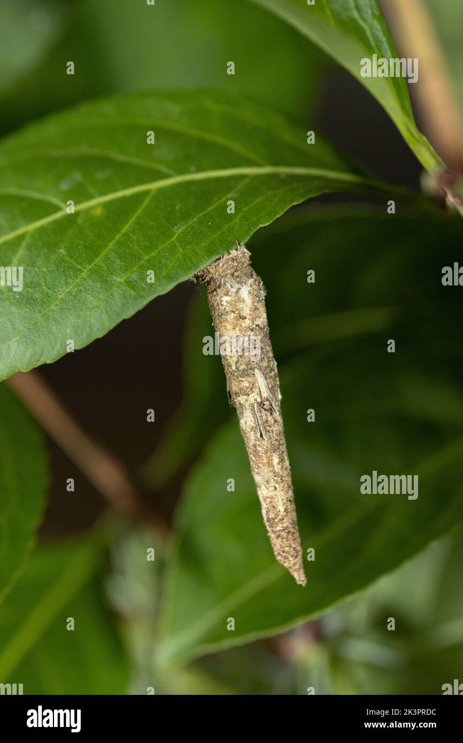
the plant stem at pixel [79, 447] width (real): 0.003 m
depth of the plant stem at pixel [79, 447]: 0.103 m
